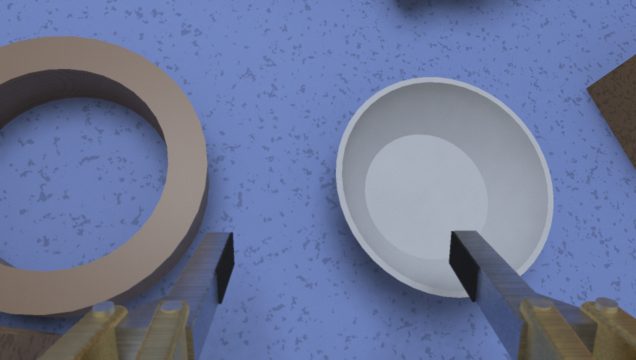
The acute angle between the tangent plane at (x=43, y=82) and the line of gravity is 0 degrees.
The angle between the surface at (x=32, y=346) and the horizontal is 90 degrees.
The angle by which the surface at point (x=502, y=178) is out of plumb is 39 degrees.
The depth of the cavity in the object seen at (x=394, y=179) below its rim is 2 cm.
